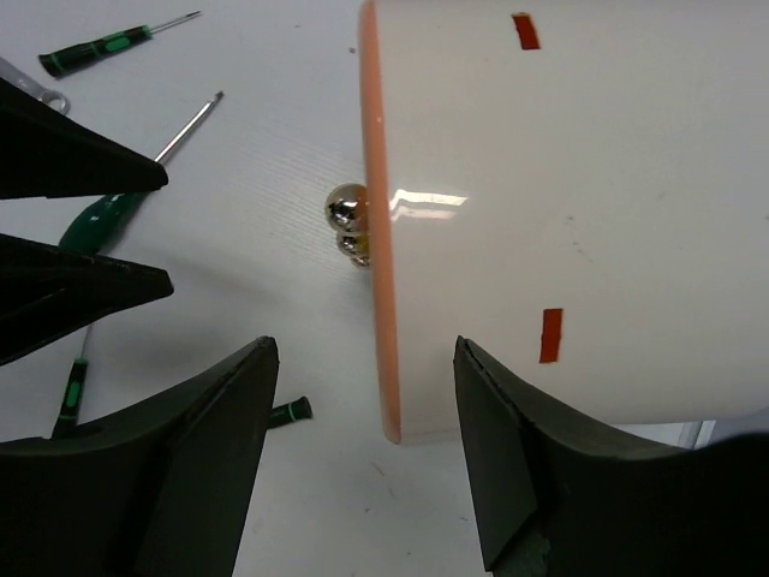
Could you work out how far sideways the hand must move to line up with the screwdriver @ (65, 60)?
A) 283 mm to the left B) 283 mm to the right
A
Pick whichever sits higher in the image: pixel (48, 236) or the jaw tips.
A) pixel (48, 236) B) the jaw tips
A
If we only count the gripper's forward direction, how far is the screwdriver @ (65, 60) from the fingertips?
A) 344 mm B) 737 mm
A
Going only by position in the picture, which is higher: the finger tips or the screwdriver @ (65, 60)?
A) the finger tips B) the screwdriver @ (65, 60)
B
